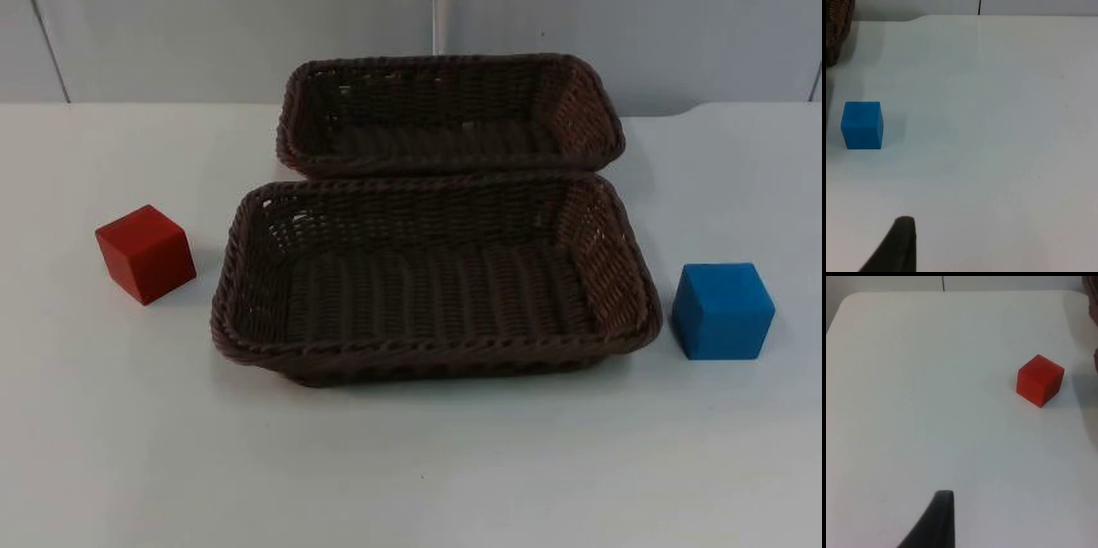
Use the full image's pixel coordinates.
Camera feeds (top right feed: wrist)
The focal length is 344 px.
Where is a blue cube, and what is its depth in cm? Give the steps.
Location: (862, 125)
Opposite edges: (862, 101), (862, 149)
Size in pixels = 149 - 101 = 48 px
True size ≈ 6.8 cm
Distance from the camera = focal length × true size / size in pixels = 344 × 6.8 / 48 = 48.7 cm
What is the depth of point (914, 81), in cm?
59.7
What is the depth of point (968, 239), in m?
0.411
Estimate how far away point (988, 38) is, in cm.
67.8
